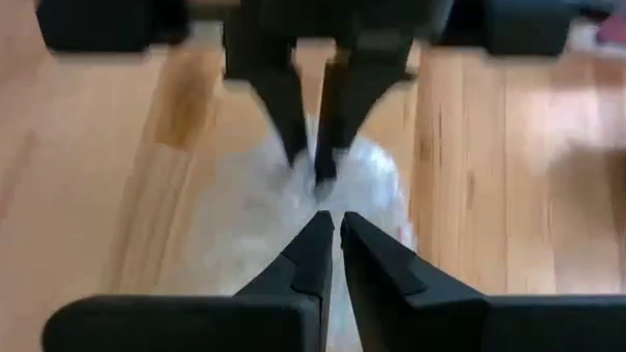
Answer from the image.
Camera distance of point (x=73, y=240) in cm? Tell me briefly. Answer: The depth is 22.5 cm.
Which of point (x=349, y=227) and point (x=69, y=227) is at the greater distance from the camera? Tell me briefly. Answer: Farther: point (x=69, y=227)
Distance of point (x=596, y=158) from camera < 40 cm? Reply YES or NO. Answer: YES.
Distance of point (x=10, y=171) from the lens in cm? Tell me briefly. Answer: Its depth is about 22.9 cm.
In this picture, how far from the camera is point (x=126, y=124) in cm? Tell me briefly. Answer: Somewhere near 25.0 cm.
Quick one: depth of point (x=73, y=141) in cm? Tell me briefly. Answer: 24.0 cm, roughly.
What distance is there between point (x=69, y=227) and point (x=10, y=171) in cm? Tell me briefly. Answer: approx 5.7 cm
